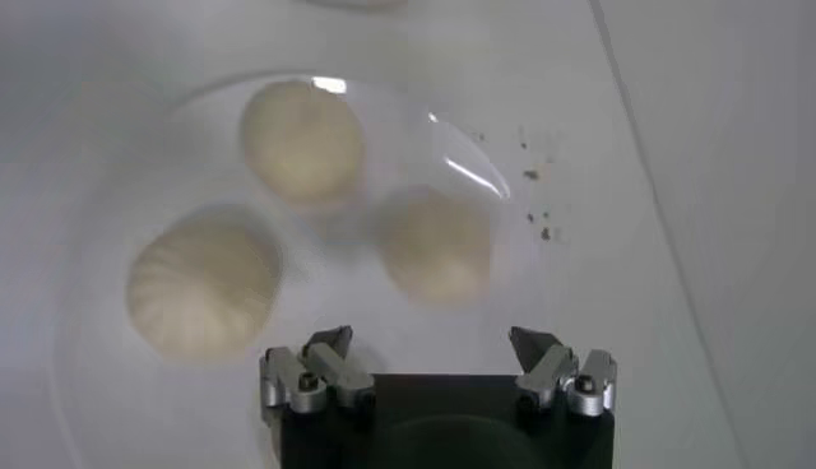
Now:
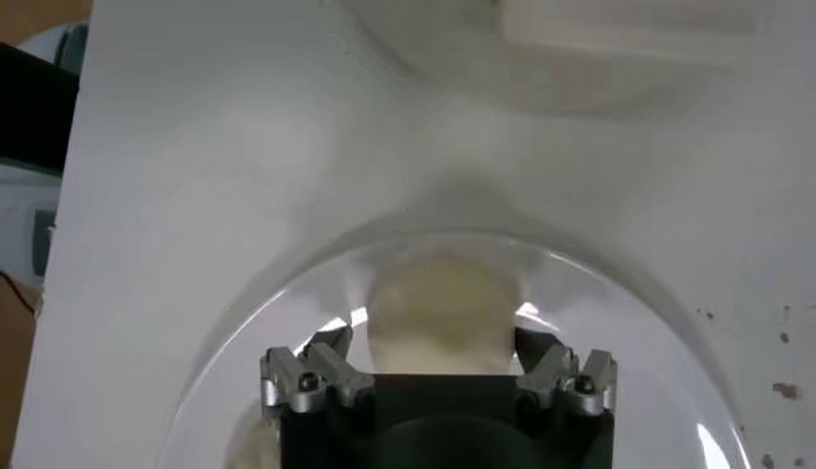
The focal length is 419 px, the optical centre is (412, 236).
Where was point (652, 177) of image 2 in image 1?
[429, 45]
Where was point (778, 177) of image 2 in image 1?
[503, 45]
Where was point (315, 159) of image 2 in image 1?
[159, 32]
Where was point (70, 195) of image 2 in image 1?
out of view
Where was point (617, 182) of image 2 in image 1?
[407, 49]
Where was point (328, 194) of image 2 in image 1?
[177, 60]
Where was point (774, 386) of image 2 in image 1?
[525, 170]
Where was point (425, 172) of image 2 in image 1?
[262, 42]
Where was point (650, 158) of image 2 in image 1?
[426, 33]
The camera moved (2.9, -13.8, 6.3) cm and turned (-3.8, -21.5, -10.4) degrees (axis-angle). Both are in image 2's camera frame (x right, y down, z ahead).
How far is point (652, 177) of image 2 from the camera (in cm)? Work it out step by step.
Match in image 1: (429, 45)
Lens distortion: small
With the camera's turn undone = (429, 45) rotated by (3.8, 21.5, 10.4) degrees = (644, 9)
Disparity in y = 9 - 177 = -168 px
Pixels from centre = 9 - 236 = -227 px
Depth = (focal length * move down - pixels from centre * move ahead) / disparity = (419 * (-13.8) - (-227) * 6.3) / (-168) = (-5782.2 - (-1430.1)) / (-168) = -4352.1 / (-168) = 25.9 cm
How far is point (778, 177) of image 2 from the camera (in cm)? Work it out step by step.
Match in image 1: (503, 45)
Lens distortion: small
With the camera's turn undone = (503, 45) rotated by (3.8, 21.5, 10.4) degrees = (746, 9)
Disparity in y = 9 - 177 = -168 px
Pixels from centre = 9 - 236 = -227 px
Depth = (focal length * move down - pixels from centre * move ahead) / disparity = (419 * (-13.8) - (-227) * 6.3) / (-168) = (-5782.2 - (-1430.1)) / (-168) = -4352.1 / (-168) = 25.9 cm
